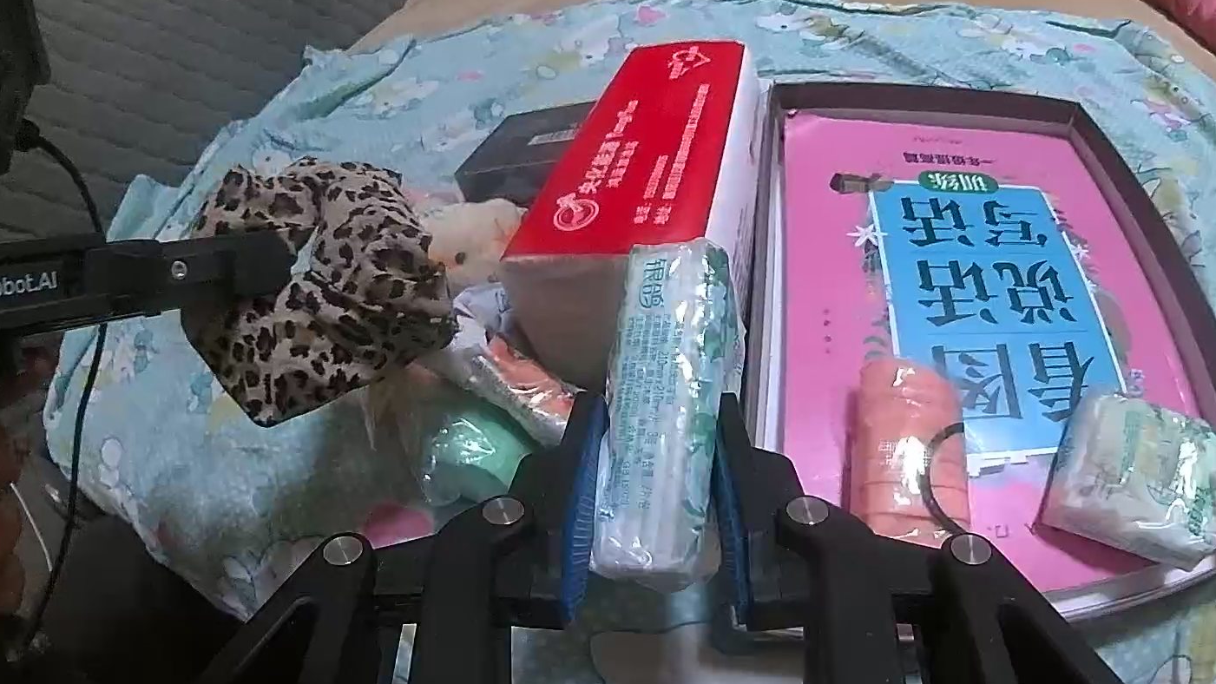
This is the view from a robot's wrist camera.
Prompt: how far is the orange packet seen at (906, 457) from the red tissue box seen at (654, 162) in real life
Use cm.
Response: Best guess: 13.7 centimetres.

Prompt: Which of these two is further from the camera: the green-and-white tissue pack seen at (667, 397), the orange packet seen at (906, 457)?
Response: The orange packet is the more distant one.

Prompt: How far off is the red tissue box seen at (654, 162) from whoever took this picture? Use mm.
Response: Close to 194 millimetres.

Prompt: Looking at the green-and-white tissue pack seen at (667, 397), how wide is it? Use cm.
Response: Best guess: 2.2 centimetres.

